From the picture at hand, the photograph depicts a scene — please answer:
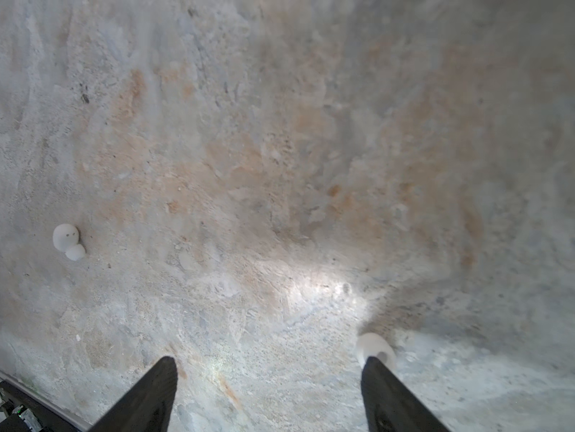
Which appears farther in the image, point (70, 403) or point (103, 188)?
point (70, 403)

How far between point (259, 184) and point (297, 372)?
10.2cm

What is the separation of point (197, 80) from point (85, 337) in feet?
0.829

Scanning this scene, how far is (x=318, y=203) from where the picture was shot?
110 mm

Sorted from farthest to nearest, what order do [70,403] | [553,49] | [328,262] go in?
[70,403], [328,262], [553,49]

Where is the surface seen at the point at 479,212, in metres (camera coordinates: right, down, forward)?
(0.067, -0.001, 0.093)

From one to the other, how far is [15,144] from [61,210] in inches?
2.47

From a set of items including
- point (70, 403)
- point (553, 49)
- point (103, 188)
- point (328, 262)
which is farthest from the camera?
point (70, 403)

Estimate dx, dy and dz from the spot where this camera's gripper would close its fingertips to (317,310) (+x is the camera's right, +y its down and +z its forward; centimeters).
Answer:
(2.3, -1.0, 3.1)

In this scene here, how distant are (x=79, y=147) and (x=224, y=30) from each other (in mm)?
126

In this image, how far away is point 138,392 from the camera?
67 mm

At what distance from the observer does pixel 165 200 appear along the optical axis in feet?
0.457

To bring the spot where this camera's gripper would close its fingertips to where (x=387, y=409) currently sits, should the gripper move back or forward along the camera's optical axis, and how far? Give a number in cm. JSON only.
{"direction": "back", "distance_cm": 1.8}

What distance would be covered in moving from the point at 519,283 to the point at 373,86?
0.084 meters

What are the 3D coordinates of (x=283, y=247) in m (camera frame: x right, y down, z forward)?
(-0.003, 0.015, 0.121)

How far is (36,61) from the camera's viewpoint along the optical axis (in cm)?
14.7

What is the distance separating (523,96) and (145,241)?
18.8 centimetres

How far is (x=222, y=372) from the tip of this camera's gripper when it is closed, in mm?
89

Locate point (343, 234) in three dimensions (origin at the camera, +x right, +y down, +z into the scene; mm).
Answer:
(24, 8, 110)

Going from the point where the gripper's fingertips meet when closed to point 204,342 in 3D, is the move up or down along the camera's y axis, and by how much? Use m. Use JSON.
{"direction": "down", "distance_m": 0.026}

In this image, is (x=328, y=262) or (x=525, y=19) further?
(x=328, y=262)

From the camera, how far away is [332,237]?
112mm

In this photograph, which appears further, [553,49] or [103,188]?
[103,188]

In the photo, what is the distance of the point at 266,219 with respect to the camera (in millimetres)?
120

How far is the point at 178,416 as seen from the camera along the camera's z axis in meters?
0.192

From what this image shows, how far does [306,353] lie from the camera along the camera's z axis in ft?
0.432

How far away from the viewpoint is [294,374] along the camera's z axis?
138 millimetres
